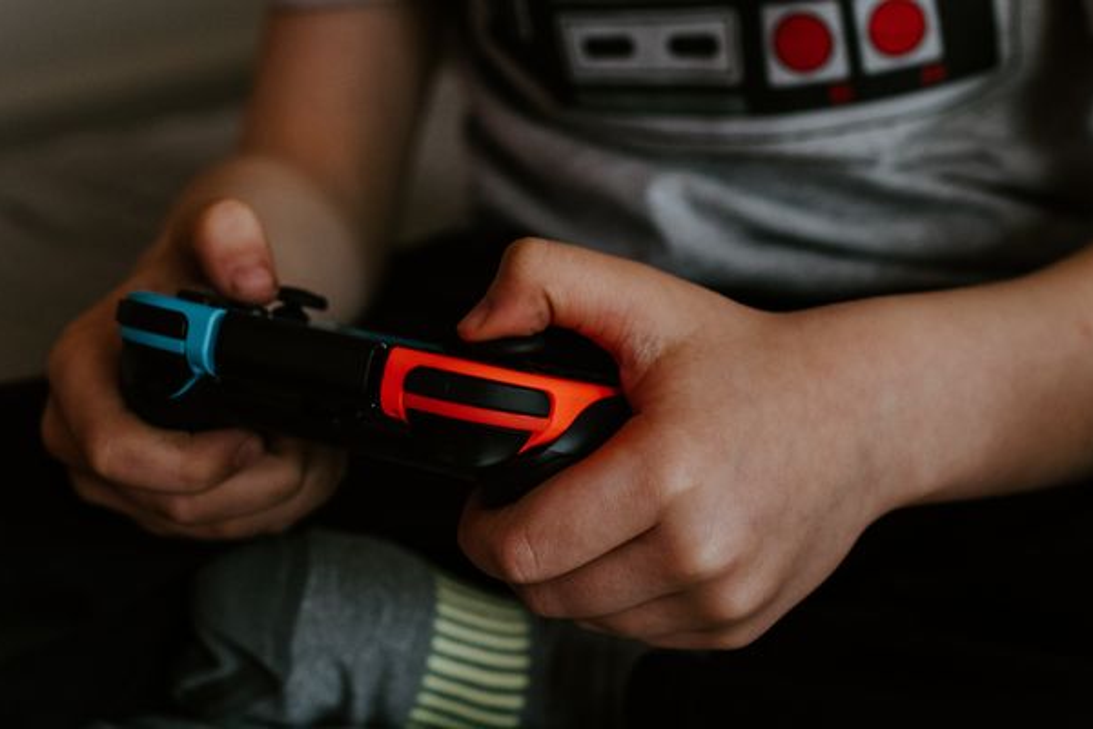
Relative to the camera, the game controller sits at a depth of 60.5 centimeters.
From where the picture was taken, the red joy-con located at (534, 425) is about 59.6 centimeters away.
The vector from the game controller located at (372, 387) to the red joy-con located at (534, 425) has a length of 4.2 centimeters.
